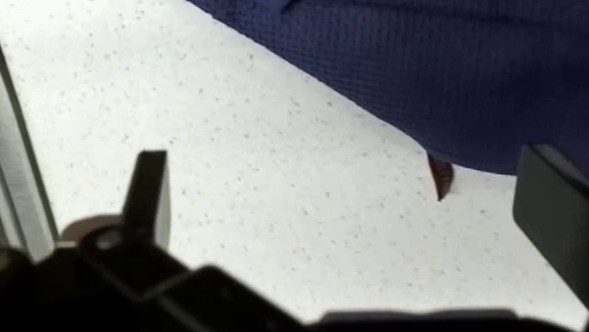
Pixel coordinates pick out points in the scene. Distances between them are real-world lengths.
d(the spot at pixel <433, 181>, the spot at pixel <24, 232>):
289 millimeters.
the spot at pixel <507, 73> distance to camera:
335 millimeters.
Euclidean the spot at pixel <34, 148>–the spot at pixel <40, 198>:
38 millimeters.
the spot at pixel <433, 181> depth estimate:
379 millimeters.
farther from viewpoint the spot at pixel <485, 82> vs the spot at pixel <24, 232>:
The spot at pixel <24, 232>.
